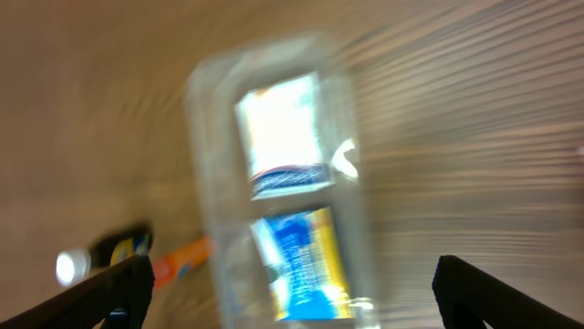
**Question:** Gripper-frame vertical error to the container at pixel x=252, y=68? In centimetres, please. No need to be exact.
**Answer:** Up 3 centimetres.

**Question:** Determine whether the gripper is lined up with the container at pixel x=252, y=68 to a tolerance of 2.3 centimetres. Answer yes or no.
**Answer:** No.

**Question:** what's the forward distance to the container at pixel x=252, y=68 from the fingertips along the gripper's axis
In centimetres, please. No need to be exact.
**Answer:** Approximately 29 centimetres.

